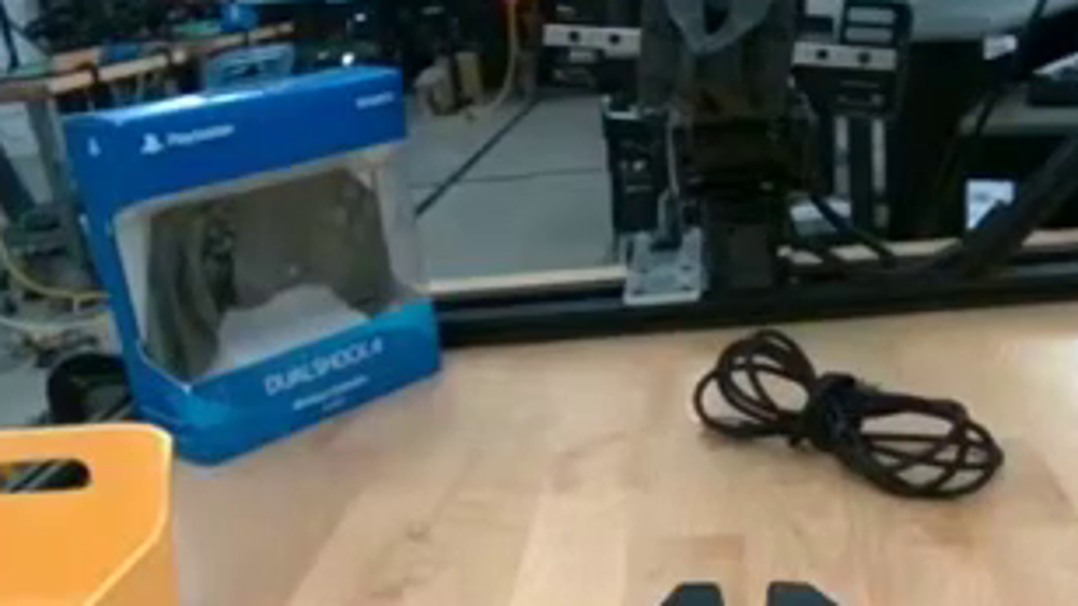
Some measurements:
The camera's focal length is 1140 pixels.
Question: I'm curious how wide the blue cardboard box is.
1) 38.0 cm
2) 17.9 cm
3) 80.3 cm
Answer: 2

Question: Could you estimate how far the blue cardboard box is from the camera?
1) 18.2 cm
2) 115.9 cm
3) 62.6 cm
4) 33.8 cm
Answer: 3

